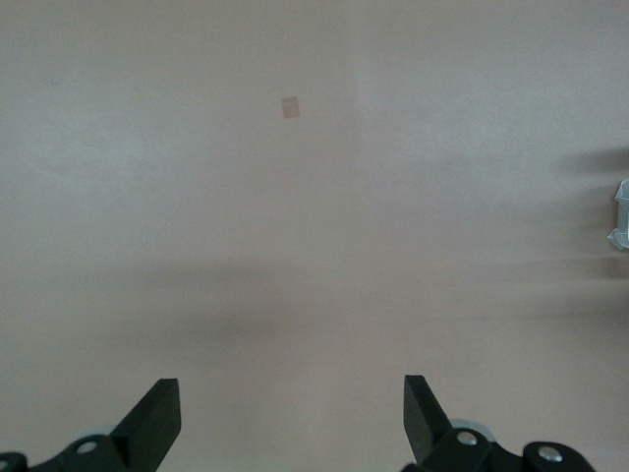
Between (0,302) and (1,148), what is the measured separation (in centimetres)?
25.5

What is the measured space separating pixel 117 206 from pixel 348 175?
0.37m

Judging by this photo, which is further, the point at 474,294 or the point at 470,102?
the point at 474,294

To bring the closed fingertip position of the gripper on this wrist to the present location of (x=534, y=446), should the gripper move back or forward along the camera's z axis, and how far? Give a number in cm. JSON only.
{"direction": "back", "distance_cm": 6.6}

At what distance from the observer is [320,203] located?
0.58 meters

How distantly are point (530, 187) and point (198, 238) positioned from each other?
0.51 metres

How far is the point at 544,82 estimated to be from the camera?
53.8cm

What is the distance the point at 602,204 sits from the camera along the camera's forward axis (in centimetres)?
55.6

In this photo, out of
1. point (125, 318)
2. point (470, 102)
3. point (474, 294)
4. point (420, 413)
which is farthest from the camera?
point (125, 318)

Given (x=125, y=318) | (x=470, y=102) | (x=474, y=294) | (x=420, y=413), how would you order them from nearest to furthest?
(x=420, y=413)
(x=470, y=102)
(x=474, y=294)
(x=125, y=318)

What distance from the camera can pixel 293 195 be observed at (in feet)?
1.91

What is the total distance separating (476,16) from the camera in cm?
53.2

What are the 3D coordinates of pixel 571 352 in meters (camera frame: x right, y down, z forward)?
(0.397, 0.175, 0.590)

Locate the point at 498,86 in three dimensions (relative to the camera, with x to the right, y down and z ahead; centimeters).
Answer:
(26.0, -22.1, 54.3)

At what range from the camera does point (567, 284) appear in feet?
1.89

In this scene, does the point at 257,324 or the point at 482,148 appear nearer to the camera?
the point at 482,148

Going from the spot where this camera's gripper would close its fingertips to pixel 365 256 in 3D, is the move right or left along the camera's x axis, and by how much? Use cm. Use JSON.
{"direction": "right", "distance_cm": 8.4}

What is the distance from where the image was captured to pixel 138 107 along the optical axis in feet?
1.90

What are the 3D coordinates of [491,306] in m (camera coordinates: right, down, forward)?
(0.270, 0.102, 0.588)

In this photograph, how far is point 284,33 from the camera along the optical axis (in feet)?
1.81

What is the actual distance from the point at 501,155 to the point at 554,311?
0.25 m

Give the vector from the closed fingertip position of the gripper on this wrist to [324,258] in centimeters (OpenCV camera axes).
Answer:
(2.2, -3.5, 42.9)

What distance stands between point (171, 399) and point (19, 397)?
28.70 inches

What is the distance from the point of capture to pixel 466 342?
23.57 inches

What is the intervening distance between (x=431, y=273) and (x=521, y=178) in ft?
0.63

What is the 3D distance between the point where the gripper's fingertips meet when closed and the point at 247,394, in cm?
52.0

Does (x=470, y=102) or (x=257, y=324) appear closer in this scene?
(x=470, y=102)
